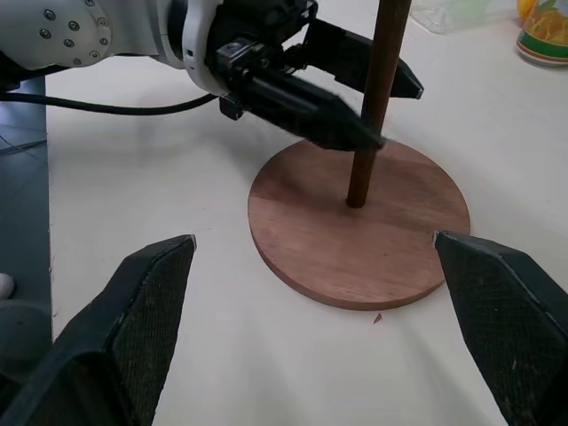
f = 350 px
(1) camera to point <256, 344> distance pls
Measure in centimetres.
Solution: It's 18.3 cm away.
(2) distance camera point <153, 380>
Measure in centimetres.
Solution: Its depth is about 7.1 cm.
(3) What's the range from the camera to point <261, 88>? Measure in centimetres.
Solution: It's about 16.6 cm away.
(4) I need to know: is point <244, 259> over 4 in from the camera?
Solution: yes
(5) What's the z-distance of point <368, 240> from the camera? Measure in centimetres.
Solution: The depth is 21.2 cm.
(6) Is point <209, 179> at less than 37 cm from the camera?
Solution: yes
